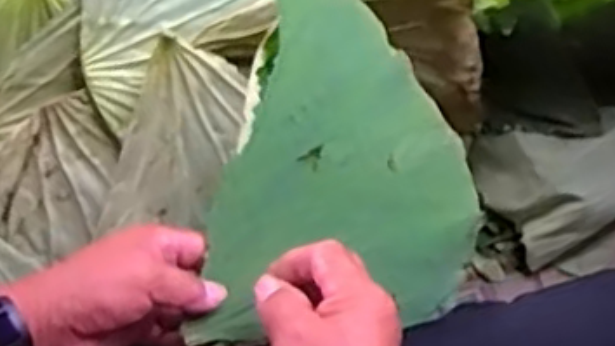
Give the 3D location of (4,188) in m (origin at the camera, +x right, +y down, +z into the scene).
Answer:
(-0.280, 0.014, 0.919)

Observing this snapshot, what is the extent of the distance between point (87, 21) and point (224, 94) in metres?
0.141

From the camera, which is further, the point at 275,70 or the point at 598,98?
the point at 598,98

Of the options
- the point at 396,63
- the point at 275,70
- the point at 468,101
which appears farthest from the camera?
the point at 468,101

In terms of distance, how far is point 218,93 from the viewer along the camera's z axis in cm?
90.8

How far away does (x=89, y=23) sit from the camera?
0.902 metres

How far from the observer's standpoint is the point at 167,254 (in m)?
0.653

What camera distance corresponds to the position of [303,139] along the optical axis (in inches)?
28.34

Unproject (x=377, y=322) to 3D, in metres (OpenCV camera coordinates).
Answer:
(0.039, 0.083, 0.539)

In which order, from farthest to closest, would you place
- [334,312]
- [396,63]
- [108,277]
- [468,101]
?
1. [468,101]
2. [396,63]
3. [108,277]
4. [334,312]

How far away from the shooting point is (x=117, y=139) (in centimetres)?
91.4

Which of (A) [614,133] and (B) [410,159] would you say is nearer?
(B) [410,159]

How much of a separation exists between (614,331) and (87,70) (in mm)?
522

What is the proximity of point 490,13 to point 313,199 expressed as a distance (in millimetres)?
252

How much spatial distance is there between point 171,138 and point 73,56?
0.399ft

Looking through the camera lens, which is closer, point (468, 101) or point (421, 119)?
point (421, 119)

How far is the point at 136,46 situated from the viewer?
0.919 m

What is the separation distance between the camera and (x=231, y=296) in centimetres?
67.3

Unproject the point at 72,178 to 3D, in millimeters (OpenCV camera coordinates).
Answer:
(-220, 5, 925)

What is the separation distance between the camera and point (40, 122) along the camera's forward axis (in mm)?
918

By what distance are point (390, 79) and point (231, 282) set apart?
219mm

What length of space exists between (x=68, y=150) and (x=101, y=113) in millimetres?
47

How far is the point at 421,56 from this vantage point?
89.4 centimetres
